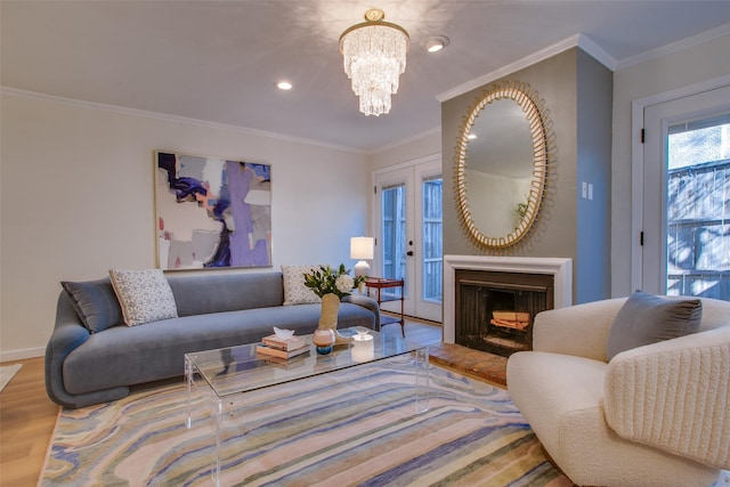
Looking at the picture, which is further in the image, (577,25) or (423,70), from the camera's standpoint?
(423,70)

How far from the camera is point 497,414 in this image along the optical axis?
211cm

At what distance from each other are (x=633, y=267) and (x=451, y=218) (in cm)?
143

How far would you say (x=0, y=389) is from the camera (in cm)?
254

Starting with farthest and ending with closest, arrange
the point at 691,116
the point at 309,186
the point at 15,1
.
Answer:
the point at 309,186 > the point at 691,116 > the point at 15,1

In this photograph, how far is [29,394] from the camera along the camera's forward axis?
8.15ft

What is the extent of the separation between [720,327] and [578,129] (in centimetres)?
155

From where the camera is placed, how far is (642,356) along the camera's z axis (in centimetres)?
126

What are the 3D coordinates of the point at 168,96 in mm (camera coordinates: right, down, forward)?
(-1783, -1333, 3303)

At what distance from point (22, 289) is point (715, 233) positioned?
543 centimetres

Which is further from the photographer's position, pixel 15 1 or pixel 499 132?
pixel 499 132

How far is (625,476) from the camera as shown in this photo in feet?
4.29

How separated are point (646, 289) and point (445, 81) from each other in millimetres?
2256

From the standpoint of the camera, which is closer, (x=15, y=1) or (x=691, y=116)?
(x=15, y=1)

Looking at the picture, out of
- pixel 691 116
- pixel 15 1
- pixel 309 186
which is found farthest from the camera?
pixel 309 186

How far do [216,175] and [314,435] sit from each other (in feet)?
10.3

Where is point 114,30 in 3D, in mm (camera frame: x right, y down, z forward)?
(-1571, -1339, 2287)

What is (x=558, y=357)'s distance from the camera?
6.13ft

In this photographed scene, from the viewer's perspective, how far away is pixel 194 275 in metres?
3.91

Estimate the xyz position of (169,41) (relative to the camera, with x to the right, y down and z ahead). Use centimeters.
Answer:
(-130, -134, 242)

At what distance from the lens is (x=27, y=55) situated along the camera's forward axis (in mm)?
2574

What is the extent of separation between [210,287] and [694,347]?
3.34m

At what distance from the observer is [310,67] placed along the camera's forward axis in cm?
280
